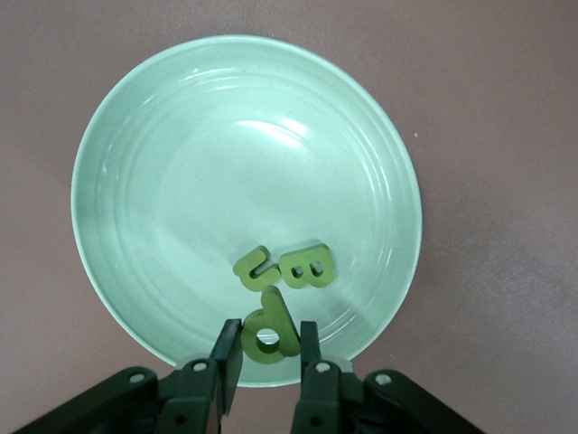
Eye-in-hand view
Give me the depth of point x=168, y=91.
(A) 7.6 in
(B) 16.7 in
(A) 7.6 in
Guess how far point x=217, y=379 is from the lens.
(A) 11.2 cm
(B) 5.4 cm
(A) 11.2 cm
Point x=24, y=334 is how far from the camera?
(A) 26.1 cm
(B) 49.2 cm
(A) 26.1 cm
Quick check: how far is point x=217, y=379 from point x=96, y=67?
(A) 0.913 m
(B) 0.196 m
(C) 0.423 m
(B) 0.196 m
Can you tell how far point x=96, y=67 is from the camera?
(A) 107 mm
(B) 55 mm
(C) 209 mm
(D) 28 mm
(C) 209 mm
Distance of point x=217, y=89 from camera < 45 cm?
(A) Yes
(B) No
(A) Yes
